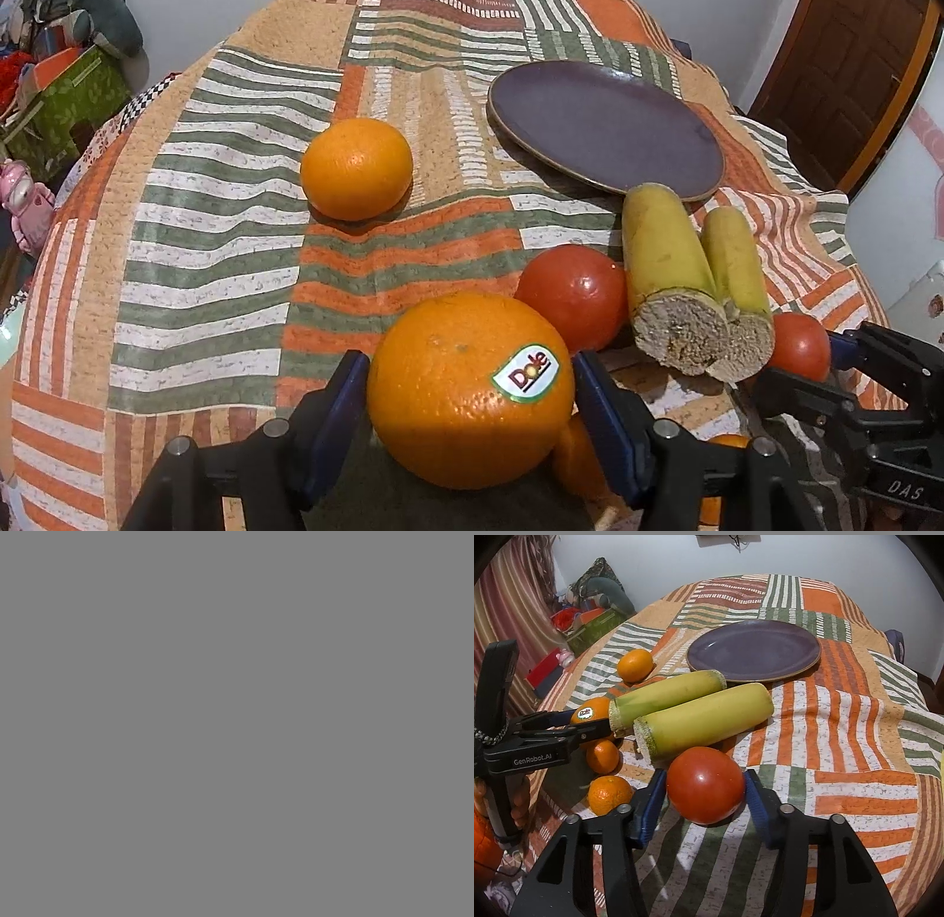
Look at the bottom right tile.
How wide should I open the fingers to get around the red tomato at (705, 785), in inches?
About 1.8 in, judging by the image.
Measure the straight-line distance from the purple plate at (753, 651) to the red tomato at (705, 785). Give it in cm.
About 22.3 cm apart.
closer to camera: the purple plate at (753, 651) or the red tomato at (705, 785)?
The red tomato is closer.
